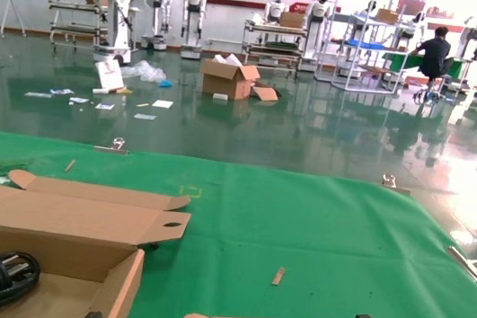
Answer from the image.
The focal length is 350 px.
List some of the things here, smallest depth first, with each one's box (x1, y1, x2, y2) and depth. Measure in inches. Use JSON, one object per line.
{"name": "flattened cardboard piece", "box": [9, 170, 190, 211], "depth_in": 23.0}
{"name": "small cardboard scrap", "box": [95, 59, 124, 92], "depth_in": 152.5}
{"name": "flattened cardboard piece", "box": [252, 87, 278, 102], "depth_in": 166.6}
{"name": "clear plastic bag", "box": [121, 61, 166, 83], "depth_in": 179.0}

